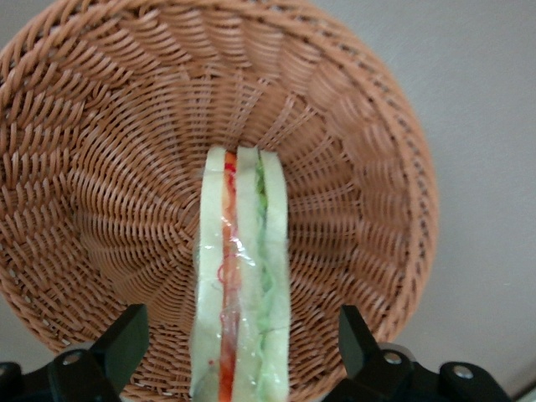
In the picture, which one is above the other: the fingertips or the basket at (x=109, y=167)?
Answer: the basket at (x=109, y=167)
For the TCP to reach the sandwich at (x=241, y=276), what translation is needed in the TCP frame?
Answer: 0.3 centimeters left / 1.4 centimeters up / 0.8 centimeters forward
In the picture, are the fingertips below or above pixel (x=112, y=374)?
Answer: above
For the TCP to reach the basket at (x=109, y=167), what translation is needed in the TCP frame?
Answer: 10.4 centimeters left / 6.7 centimeters up / 8.3 centimeters forward
